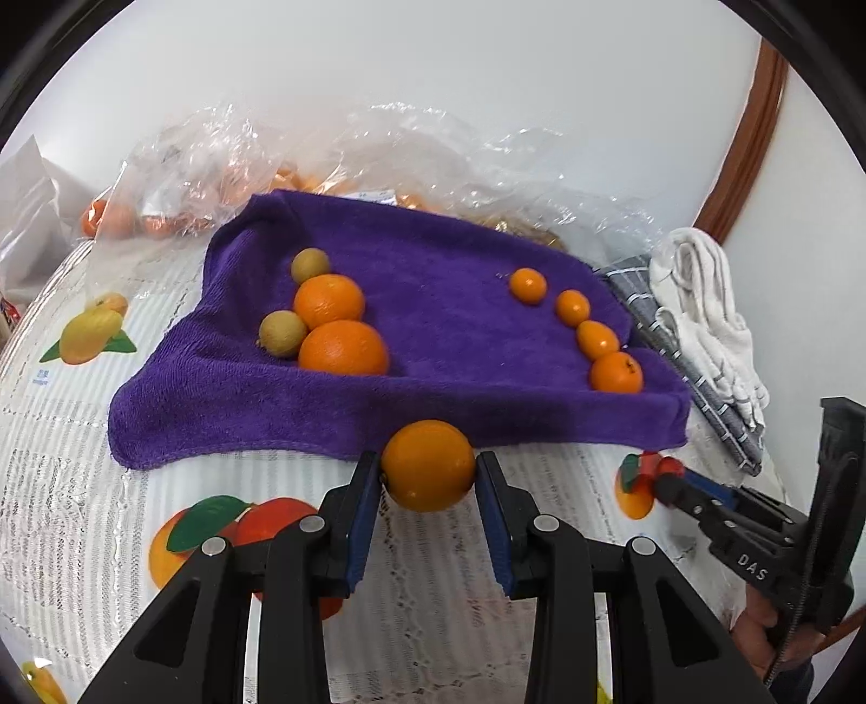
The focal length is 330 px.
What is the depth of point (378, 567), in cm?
11.7
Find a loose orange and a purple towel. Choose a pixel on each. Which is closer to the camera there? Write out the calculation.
Loose orange: pixel (428, 466), depth ≈ 10.7 cm
Purple towel: pixel (433, 325), depth ≈ 22.0 cm
Compare the depths: 10.7 < 22.0
Answer: loose orange
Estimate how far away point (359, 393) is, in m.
0.129
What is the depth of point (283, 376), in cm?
11.9
